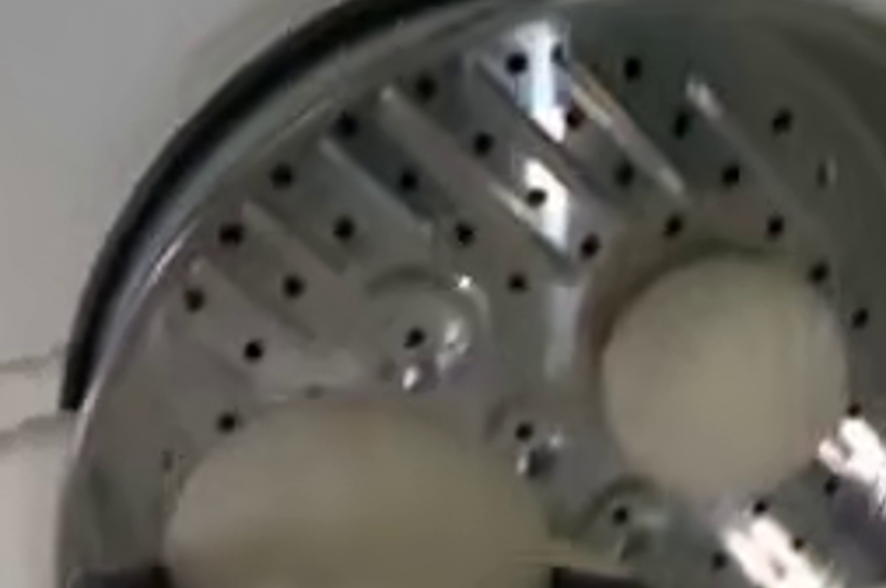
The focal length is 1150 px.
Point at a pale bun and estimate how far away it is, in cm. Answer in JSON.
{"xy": [723, 362], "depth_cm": 33.6}
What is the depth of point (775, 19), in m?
0.27
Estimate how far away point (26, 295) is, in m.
0.48
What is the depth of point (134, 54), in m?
0.46
